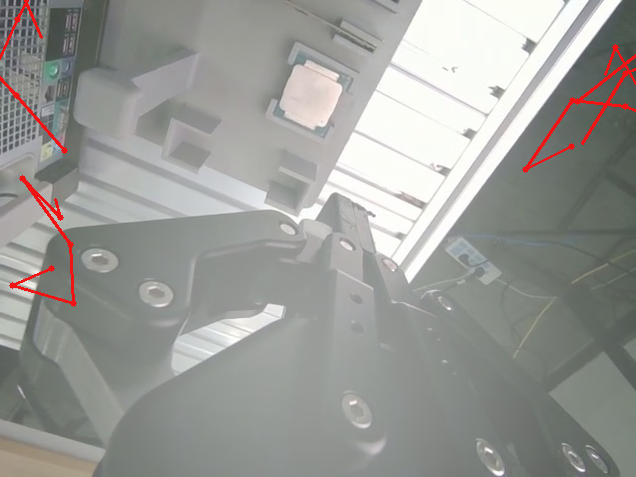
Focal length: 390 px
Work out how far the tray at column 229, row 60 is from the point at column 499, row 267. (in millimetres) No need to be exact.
1315 mm
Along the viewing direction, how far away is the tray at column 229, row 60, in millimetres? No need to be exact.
320 mm
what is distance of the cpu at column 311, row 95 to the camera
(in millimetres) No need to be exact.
318 mm
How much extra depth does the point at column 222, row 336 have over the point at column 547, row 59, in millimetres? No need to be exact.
157 mm
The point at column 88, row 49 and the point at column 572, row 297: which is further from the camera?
The point at column 572, row 297
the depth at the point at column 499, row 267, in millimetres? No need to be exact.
1390 mm
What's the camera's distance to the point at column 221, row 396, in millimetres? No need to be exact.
63 mm
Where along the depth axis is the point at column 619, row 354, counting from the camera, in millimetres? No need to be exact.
1161 mm
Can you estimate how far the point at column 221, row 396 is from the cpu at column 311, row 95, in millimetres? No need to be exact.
291 mm
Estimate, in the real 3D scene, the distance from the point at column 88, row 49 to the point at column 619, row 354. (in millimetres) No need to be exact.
1468 mm
